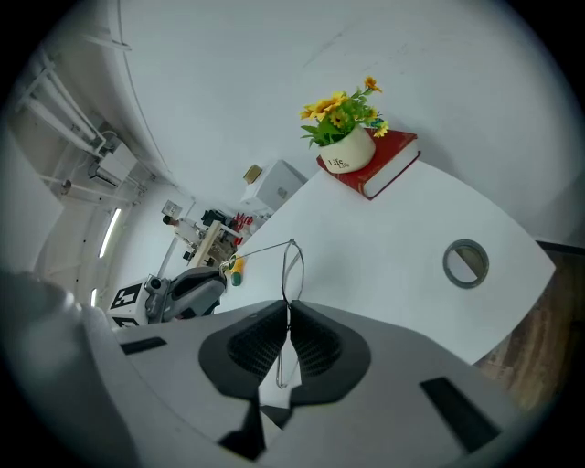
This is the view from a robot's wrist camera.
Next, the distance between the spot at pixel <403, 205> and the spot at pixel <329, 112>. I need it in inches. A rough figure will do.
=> Best guess: 9in.
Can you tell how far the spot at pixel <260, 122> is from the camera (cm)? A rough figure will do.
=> Approximately 57cm.
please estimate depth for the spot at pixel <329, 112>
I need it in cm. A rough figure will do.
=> It's about 21cm away.
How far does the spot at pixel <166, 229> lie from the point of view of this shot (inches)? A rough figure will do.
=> The spot at pixel <166, 229> sits about 145in away.
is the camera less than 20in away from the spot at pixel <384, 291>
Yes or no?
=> Yes
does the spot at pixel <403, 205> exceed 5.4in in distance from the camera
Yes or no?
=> Yes
